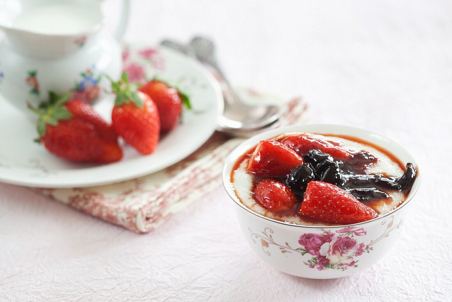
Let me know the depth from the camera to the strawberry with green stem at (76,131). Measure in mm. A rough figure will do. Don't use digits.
five hundred sixty-eight millimetres
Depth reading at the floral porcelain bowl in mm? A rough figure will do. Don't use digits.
four hundred thirty-five millimetres
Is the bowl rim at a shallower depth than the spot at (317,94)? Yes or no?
yes
